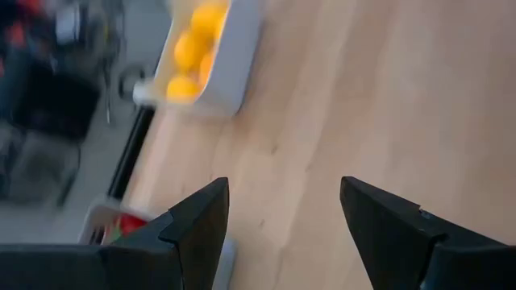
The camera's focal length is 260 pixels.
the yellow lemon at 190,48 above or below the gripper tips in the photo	above
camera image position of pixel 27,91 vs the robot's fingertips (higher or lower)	higher
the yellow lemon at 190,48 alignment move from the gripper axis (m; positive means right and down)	-0.116, -0.062
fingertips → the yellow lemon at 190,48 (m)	0.349
